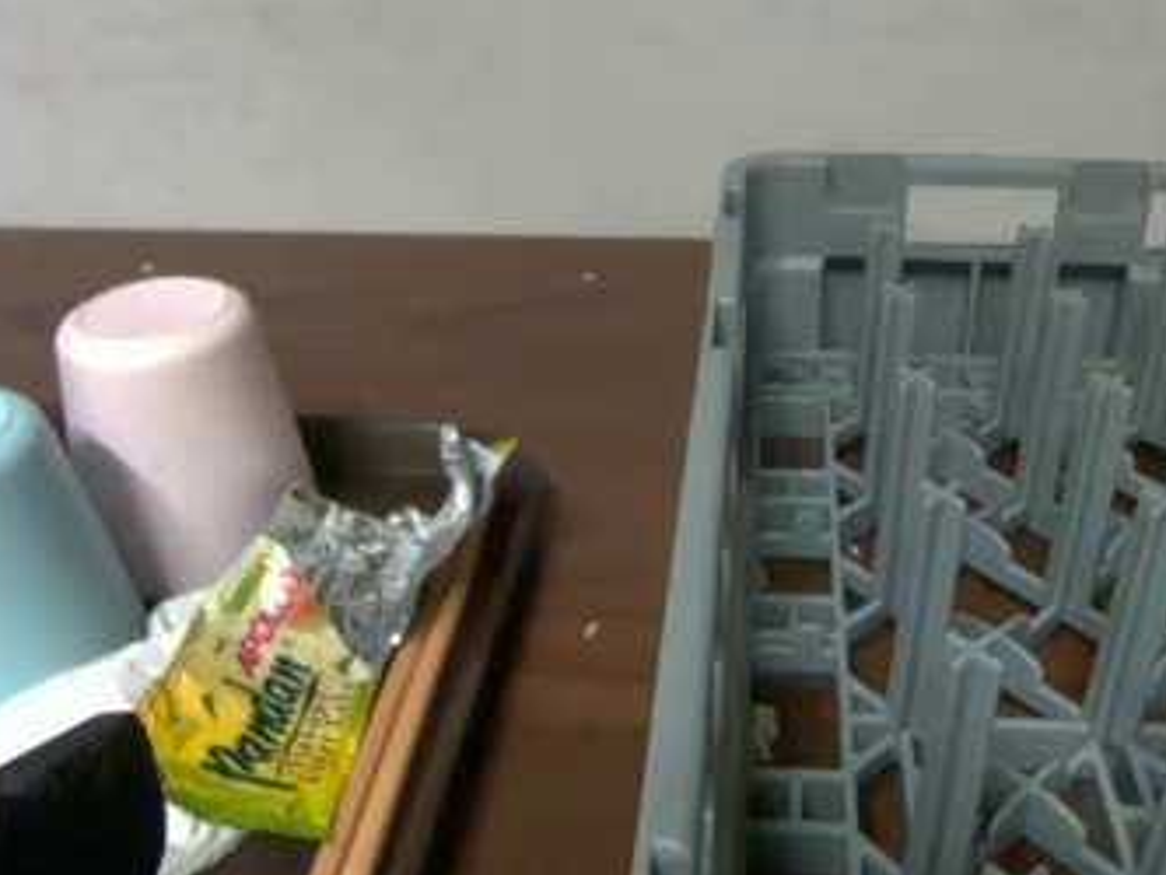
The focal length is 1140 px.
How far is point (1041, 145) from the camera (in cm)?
58.5
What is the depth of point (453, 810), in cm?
29.4
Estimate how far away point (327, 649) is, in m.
0.32
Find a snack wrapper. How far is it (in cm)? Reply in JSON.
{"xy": [260, 698], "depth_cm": 29.9}
